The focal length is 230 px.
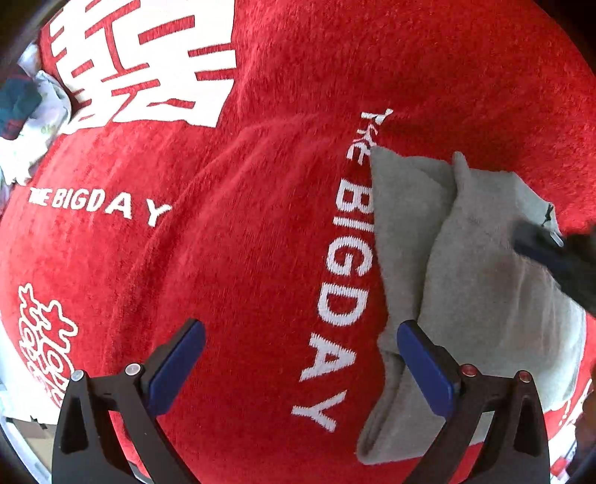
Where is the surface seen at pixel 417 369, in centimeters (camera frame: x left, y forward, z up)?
(-5.1, 8.1, -5.0)

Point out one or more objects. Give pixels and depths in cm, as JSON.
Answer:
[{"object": "grey knitted garment", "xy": [484, 298], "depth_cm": 13.6}, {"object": "red plush cloth", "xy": [261, 242], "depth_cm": 16.4}]

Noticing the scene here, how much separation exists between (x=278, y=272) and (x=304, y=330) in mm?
43

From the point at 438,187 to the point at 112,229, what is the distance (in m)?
0.290

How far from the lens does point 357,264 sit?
6.19 inches

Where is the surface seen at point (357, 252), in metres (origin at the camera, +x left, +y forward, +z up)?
(-0.040, 0.160, 0.001)

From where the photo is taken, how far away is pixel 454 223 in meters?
0.151

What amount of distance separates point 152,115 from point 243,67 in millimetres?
123

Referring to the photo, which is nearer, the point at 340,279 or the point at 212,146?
the point at 340,279

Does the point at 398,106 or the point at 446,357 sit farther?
the point at 398,106

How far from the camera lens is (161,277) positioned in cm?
16.8

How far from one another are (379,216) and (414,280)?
5.0 cm

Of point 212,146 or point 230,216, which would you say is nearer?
point 230,216

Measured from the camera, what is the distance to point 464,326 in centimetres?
12.9

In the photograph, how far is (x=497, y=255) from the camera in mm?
129

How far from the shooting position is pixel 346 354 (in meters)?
0.139

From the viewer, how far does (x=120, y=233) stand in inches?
6.41

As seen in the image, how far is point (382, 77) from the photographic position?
15.1 centimetres
